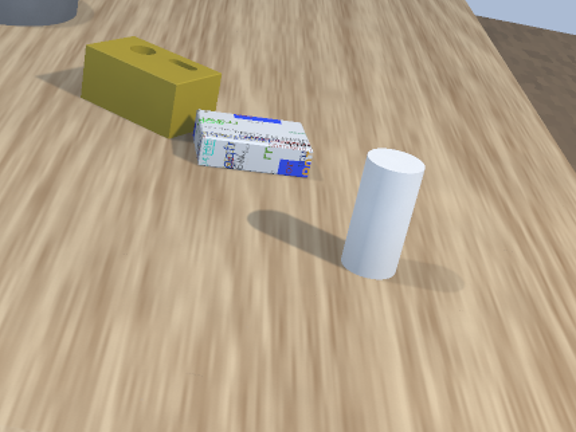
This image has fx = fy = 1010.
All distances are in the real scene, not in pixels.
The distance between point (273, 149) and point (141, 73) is 3.4 in.
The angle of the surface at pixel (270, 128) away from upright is 90°.
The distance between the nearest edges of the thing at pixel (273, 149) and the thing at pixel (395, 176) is 3.2 in.
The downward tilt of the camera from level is 25°.
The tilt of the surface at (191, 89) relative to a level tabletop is 89°.
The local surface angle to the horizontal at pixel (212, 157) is 90°.
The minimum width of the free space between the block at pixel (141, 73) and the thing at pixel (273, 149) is 0.2 in.
